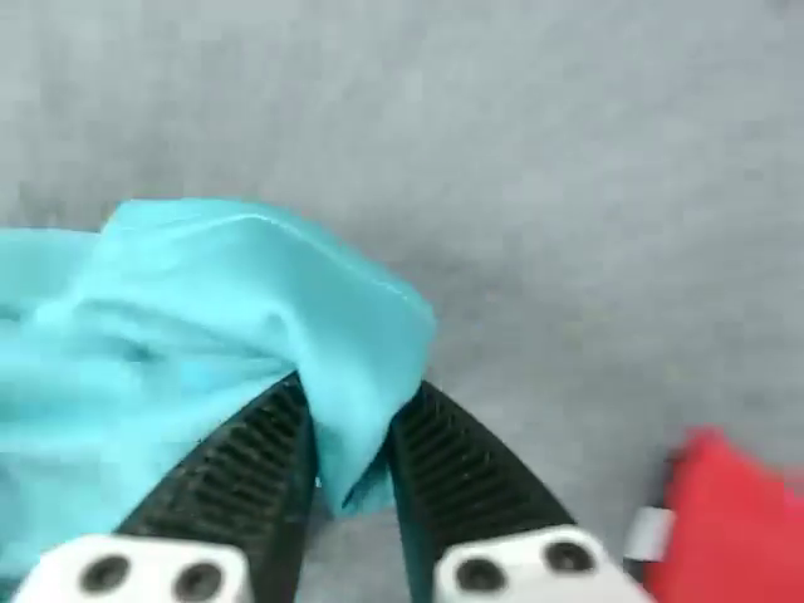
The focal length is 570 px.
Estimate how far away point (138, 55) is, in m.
0.25
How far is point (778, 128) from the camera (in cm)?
25.8
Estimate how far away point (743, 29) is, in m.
0.26
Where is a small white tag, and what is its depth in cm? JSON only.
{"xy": [648, 537], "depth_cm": 23.9}
